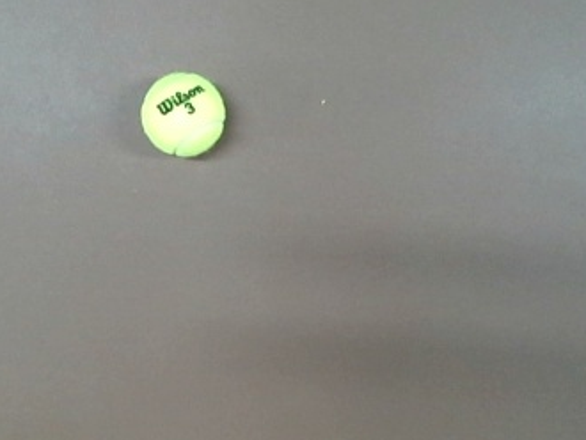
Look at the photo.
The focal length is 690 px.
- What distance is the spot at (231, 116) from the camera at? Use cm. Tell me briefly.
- In camera coordinates, the spot at (231, 116) has a depth of 61.2 cm.
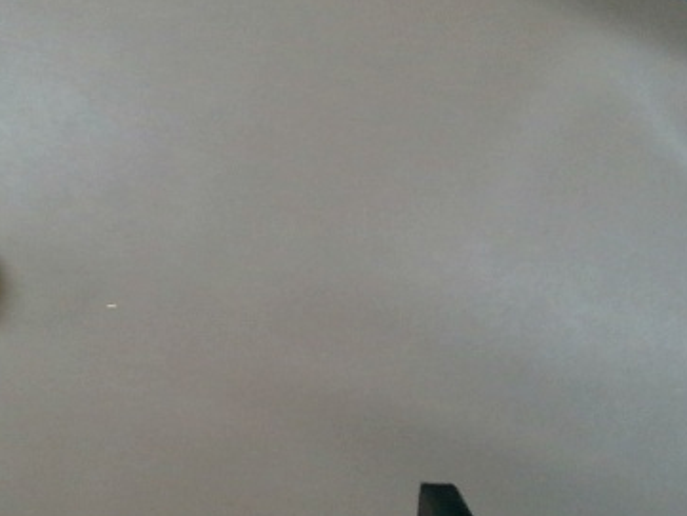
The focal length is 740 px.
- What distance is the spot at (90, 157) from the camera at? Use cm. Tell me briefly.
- In camera coordinates, the spot at (90, 157) has a depth of 51.6 cm.
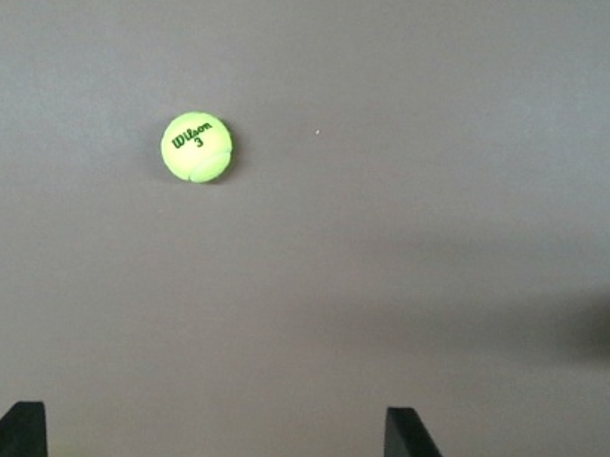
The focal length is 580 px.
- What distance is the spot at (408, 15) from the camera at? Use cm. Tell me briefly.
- In camera coordinates, the spot at (408, 15) has a depth of 59.2 cm.
